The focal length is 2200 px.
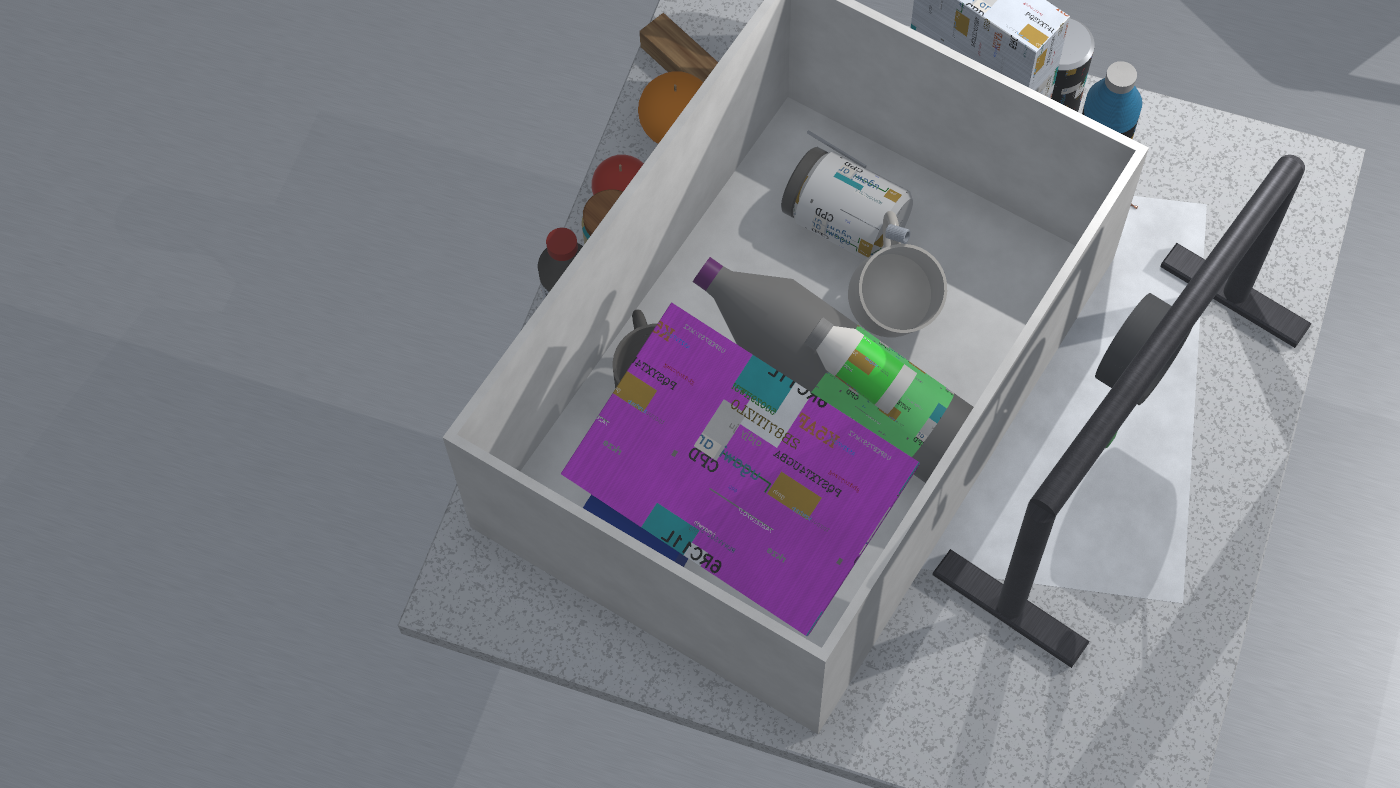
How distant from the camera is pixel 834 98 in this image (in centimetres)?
232.1

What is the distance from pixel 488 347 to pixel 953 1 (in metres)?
1.008

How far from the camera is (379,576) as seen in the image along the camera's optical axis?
282.1 cm

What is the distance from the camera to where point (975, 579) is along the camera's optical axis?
2.126 metres

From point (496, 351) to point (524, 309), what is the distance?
7.2 cm

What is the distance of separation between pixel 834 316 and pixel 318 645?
0.985 meters

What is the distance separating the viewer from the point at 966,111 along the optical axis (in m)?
2.196

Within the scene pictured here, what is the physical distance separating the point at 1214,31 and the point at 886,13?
47.0 cm

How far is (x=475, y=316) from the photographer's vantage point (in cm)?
297.7

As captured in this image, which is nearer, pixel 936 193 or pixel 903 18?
pixel 936 193

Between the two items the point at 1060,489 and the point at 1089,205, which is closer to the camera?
the point at 1060,489

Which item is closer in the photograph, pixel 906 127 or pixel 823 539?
pixel 823 539

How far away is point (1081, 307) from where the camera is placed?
2.247 m

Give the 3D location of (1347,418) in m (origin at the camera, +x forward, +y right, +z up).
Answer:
(2.888, 0.852, -0.032)

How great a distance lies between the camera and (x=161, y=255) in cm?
302.7

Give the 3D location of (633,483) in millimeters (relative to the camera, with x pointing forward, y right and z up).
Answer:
(2048, -62, -83)

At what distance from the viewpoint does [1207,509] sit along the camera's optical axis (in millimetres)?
2165
